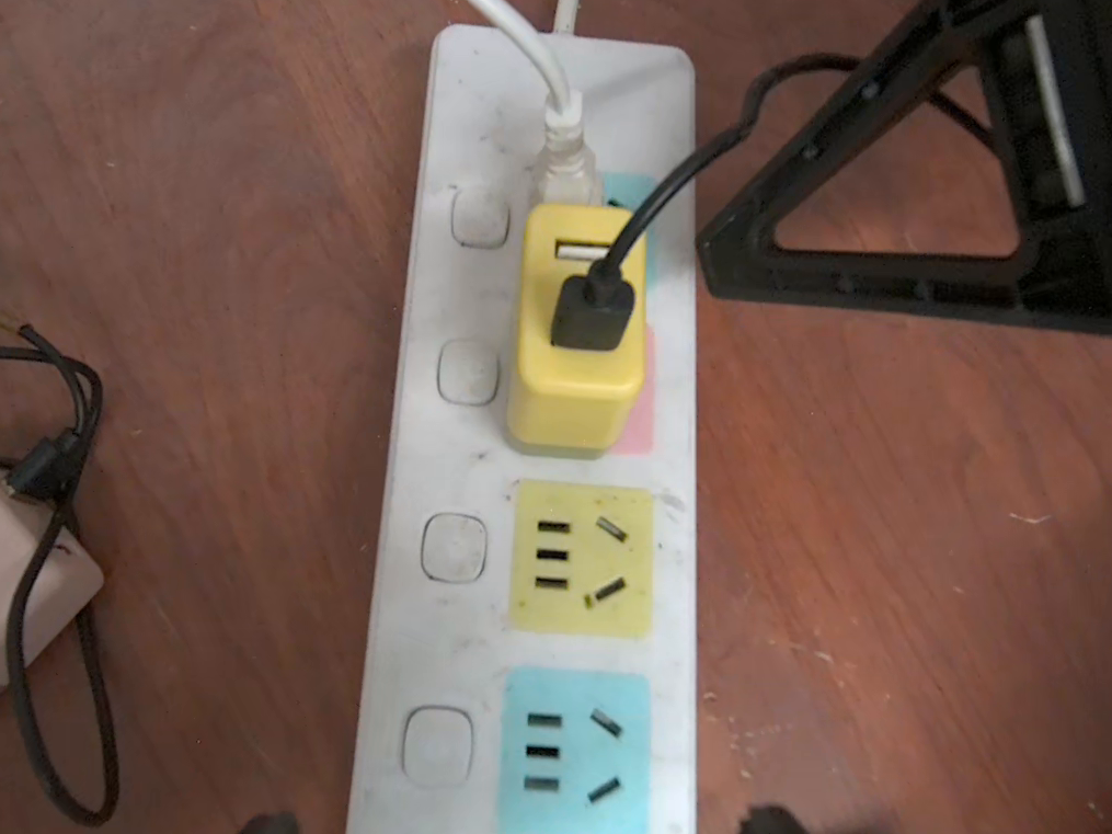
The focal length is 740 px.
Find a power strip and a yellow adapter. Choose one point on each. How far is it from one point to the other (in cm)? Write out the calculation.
Power strip: pixel (453, 641), depth ≈ 17.1 cm
Yellow adapter: pixel (576, 355), depth ≈ 15.6 cm
Offset in the image plane ≈ 6.7 cm
Depth offset = 17.1 - 15.6 = 1.5 cm
Distance = √(offset in the image plane² + depth offset²) = √(6.7² + 1.5²) = 6.9 cm
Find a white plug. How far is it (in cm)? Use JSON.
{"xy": [565, 151], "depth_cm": 17.4}
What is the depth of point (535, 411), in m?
0.163
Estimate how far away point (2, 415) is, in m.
0.208
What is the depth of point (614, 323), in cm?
14.9
